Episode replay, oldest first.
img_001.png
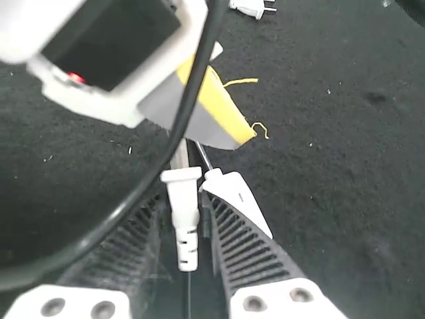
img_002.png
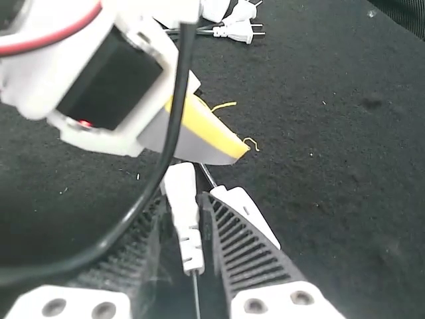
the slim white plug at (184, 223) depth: 5 inches
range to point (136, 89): 4 inches
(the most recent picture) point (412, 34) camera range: 15 inches
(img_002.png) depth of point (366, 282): 8 inches
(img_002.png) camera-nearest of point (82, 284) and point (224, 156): point (82, 284)
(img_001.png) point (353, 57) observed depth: 12 inches
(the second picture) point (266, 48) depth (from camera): 12 inches
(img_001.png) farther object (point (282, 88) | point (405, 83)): point (405, 83)
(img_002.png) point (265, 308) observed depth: 3 inches
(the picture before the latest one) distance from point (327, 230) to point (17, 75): 9 inches
